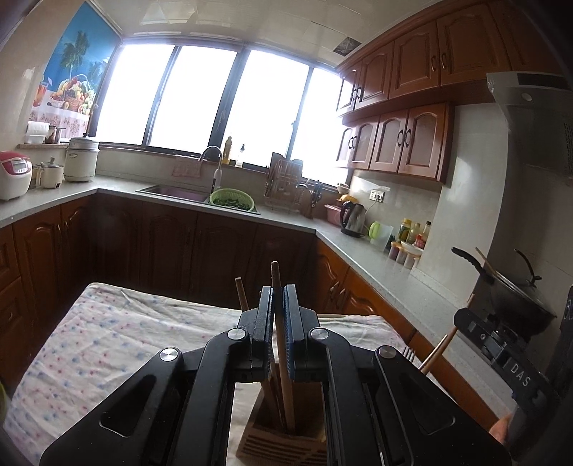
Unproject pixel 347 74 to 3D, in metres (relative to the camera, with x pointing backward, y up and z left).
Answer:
(-1.503, 1.428, -0.636)

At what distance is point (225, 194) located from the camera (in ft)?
4.976

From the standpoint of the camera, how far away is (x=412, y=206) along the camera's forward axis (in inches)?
48.81

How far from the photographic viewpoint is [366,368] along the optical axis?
2.42 inches

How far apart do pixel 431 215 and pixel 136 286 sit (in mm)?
1926

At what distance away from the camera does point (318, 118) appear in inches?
74.50

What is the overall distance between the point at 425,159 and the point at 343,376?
1153mm

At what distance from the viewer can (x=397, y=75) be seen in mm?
887

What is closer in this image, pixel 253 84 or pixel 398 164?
pixel 398 164

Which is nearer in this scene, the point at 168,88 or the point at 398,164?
the point at 398,164

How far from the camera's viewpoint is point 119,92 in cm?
141.1

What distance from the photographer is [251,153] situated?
1870mm

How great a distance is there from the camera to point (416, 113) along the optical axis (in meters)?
0.901

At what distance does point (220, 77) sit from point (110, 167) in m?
1.287

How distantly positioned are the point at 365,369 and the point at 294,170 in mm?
1694

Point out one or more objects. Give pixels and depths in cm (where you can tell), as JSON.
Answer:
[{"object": "green colander", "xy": [232, 200], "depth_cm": 151.9}, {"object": "wooden utensil holder", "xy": [283, 441]}, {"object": "stove", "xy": [506, 336]}, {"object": "brown wooden stick utensil", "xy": [275, 276]}, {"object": "rice cooker", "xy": [13, 174]}, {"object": "cloth-covered table", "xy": [107, 344], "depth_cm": 25.8}]

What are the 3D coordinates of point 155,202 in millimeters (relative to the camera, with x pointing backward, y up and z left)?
(-1126, 189, 691)

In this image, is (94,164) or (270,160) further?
(270,160)
